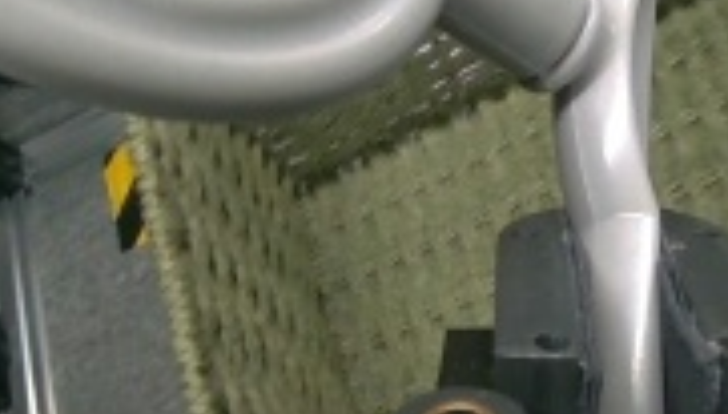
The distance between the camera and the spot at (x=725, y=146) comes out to 305 mm.
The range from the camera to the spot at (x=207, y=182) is 279 mm.
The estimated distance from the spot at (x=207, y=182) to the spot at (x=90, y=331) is 970 mm.
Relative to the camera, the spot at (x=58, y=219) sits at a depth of 1303 mm.
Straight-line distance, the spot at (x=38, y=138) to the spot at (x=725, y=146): 1251 mm.
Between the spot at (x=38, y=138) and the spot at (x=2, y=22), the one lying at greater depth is the spot at (x=38, y=138).
